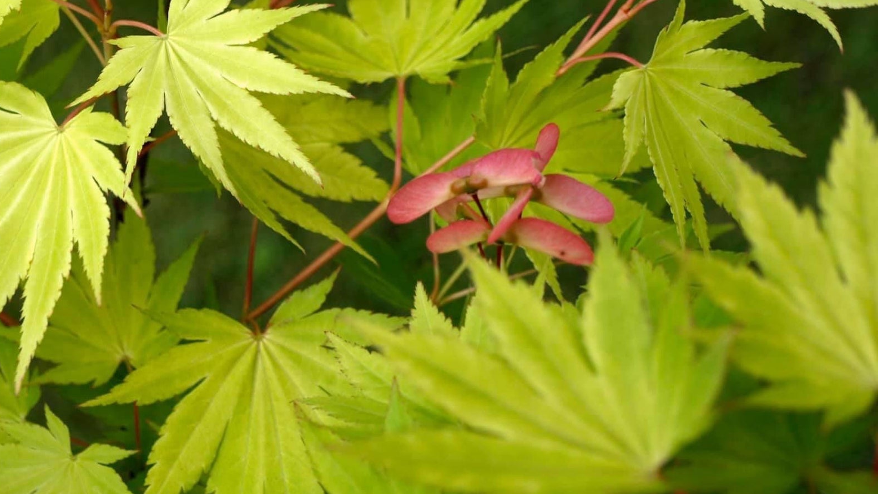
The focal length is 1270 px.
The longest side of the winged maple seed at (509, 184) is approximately 1.4 in.
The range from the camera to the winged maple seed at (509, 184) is 7.9 in.
